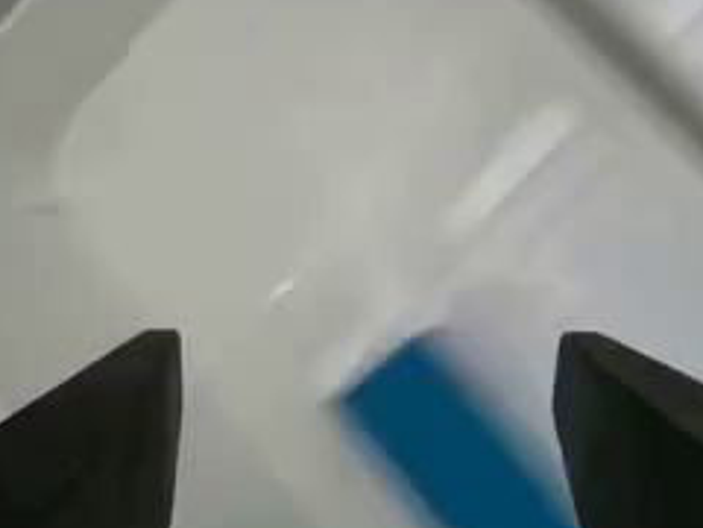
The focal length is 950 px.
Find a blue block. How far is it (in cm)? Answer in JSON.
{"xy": [458, 473], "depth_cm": 22.9}
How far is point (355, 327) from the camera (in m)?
0.255
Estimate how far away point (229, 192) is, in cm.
26.9
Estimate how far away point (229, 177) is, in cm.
26.9
